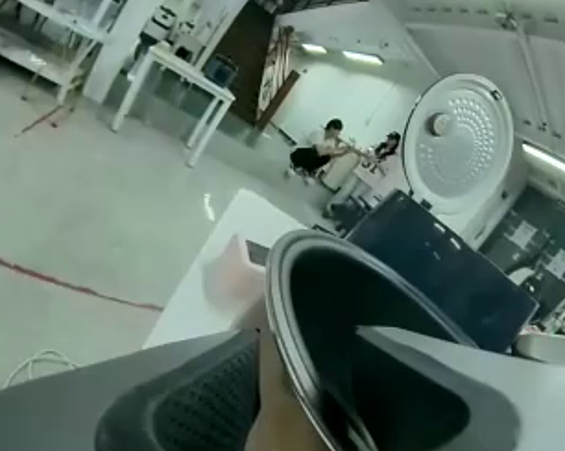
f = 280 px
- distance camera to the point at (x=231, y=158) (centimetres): 327
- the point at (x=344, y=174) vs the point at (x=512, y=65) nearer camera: point at (x=512, y=65)
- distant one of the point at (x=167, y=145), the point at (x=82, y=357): point at (x=167, y=145)
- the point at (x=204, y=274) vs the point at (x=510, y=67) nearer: point at (x=204, y=274)
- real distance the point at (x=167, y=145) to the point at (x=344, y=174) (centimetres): 248
